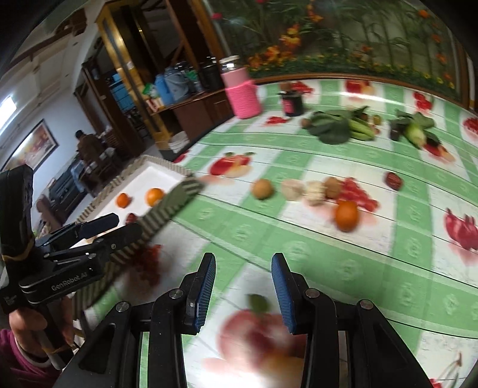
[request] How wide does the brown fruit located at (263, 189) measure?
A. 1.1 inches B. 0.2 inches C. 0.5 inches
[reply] A
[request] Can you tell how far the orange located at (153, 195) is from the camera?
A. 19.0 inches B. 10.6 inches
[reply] B
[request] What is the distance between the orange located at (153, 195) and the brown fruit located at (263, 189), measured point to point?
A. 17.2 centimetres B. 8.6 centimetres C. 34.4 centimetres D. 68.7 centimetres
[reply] A
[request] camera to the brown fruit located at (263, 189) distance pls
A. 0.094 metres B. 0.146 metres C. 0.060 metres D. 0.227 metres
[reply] D
